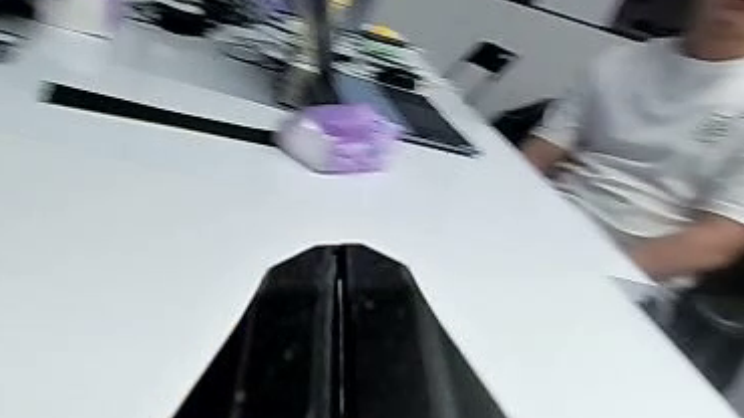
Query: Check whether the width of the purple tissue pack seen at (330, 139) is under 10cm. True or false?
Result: True
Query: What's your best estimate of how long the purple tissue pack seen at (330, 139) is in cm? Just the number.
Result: 14.3
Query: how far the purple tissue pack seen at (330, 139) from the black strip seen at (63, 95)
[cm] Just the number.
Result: 29.7
